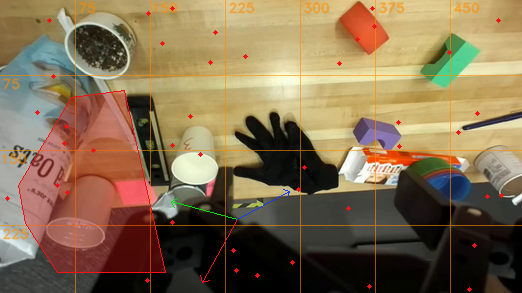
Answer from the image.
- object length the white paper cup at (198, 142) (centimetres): 10.7
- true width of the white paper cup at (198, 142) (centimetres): 6.9
